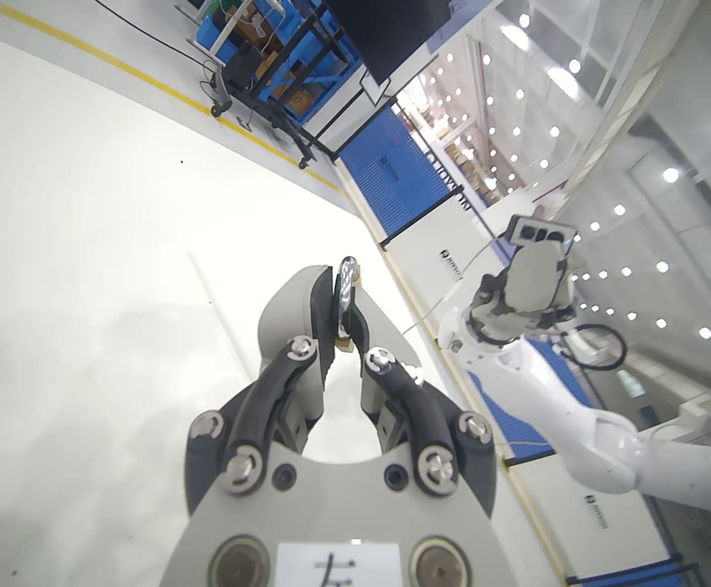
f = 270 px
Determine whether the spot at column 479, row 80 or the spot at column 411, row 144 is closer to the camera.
spot at column 411, row 144
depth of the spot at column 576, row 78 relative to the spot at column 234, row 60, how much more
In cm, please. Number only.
179
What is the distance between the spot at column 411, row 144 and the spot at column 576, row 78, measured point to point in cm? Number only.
310
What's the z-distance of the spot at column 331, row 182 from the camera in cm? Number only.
332
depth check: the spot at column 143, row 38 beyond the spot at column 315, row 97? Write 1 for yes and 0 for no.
0
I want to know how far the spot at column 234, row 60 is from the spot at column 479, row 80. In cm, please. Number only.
518
